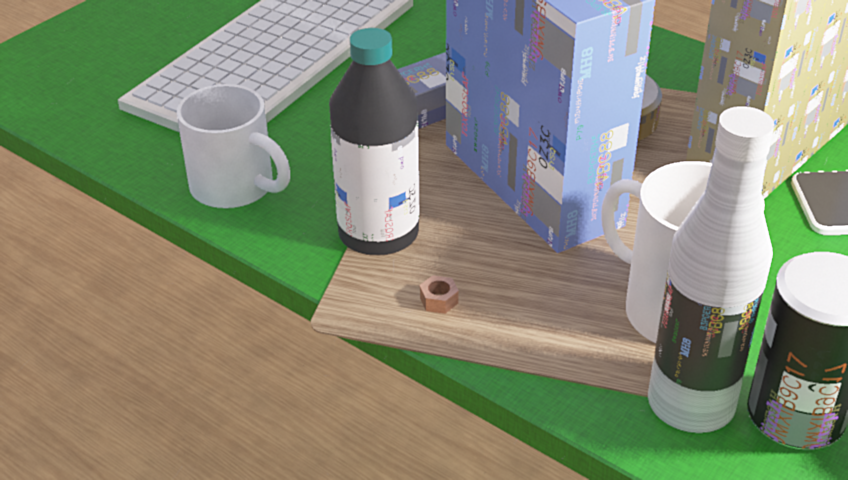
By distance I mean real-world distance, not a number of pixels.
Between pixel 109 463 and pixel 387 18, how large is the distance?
0.949m

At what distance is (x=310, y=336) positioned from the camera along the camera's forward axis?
6.713 feet

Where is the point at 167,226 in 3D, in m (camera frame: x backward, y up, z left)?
(-0.998, 0.011, 0.212)

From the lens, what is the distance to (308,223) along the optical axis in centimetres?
98.6

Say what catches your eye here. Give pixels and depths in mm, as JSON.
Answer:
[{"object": "keyboard", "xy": [264, 54], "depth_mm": 1154}, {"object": "nut", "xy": [439, 288], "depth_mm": 913}]

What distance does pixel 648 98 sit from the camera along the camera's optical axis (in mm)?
1055

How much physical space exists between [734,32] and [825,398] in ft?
0.949

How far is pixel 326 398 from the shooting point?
6.357 feet

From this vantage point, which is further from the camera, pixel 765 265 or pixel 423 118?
pixel 423 118

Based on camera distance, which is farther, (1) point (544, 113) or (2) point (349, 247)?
(2) point (349, 247)

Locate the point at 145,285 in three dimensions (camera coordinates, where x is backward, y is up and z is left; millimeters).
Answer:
(-2148, -81, 495)

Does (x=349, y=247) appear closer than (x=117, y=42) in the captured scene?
Yes

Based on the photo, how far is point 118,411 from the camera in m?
1.920

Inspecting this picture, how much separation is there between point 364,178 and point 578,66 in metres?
0.180

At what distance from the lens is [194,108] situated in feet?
3.293

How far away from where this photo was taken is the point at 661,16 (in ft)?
9.376

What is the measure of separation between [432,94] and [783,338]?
42.8 cm

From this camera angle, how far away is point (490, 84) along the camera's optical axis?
37.56 inches
